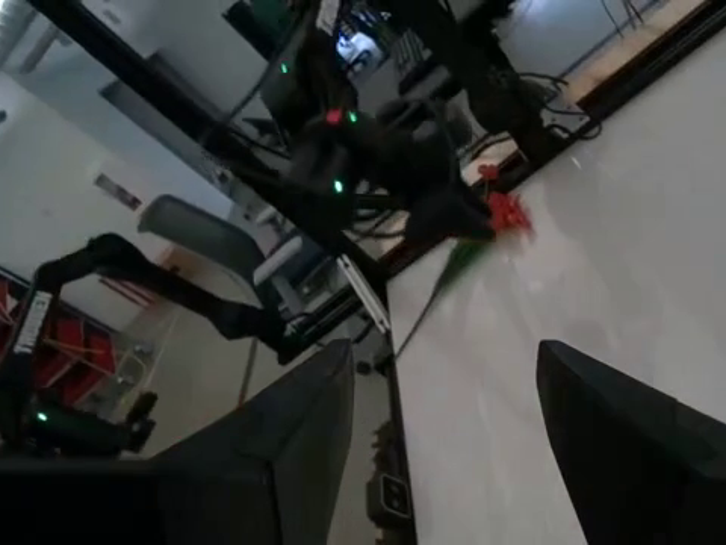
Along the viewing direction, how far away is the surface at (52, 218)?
It's roughly 511.3 centimeters from the lens.
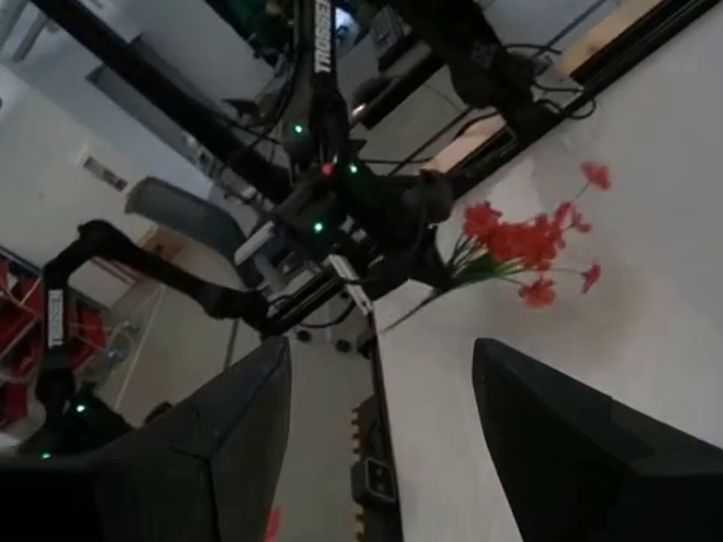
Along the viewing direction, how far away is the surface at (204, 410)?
It's roughly 6.9 centimeters from the lens.
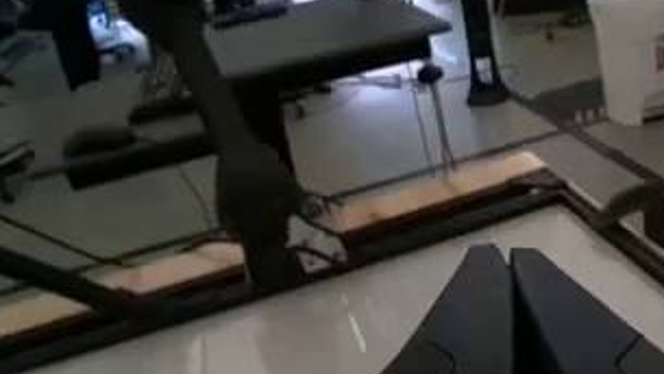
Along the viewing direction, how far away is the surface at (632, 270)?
It's roughly 70.1 centimeters from the lens.
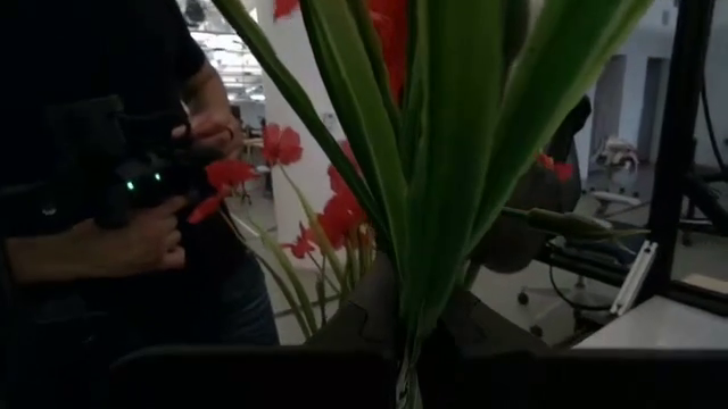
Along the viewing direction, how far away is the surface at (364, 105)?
It's roughly 7.9 centimeters from the lens.
